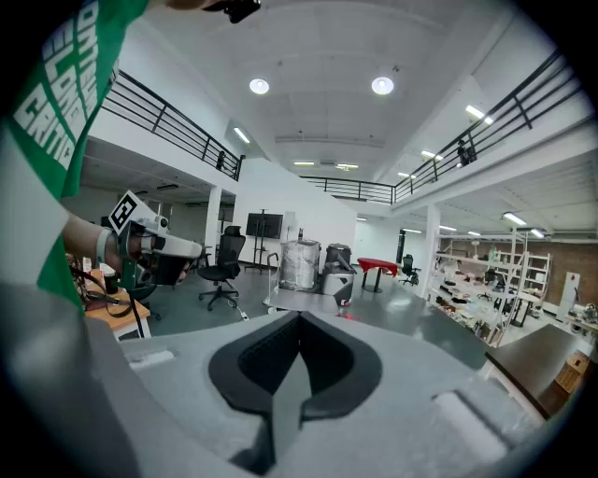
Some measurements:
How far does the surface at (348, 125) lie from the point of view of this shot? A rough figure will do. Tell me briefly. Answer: The estimated depth of the surface at (348, 125) from the camera is 487 centimetres.
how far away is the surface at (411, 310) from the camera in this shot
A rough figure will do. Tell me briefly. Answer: From the lens, the surface at (411, 310) is about 219 centimetres away.
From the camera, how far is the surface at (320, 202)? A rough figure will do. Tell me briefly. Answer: The camera is separated from the surface at (320, 202) by 400 centimetres.
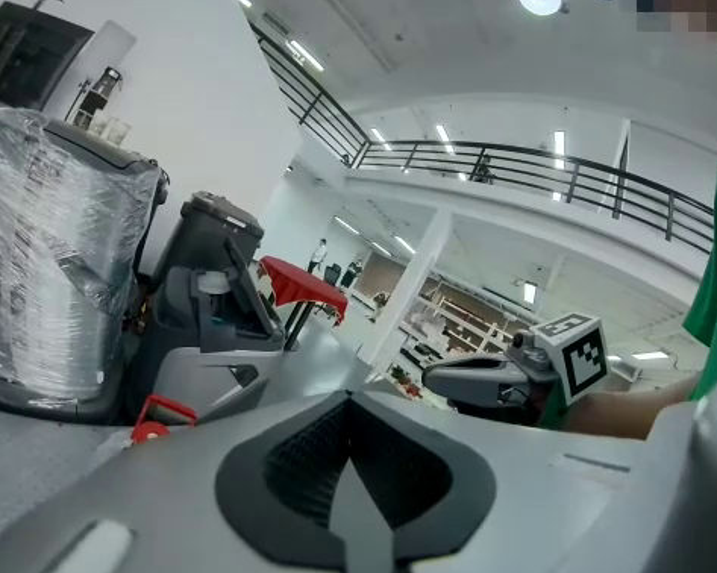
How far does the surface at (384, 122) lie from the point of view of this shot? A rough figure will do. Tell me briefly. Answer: The estimated depth of the surface at (384, 122) from the camera is 661 centimetres.
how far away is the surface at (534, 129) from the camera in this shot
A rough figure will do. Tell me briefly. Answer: From the lens, the surface at (534, 129) is about 377 centimetres away.
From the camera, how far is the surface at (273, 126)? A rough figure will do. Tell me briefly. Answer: The camera is separated from the surface at (273, 126) by 188 centimetres.
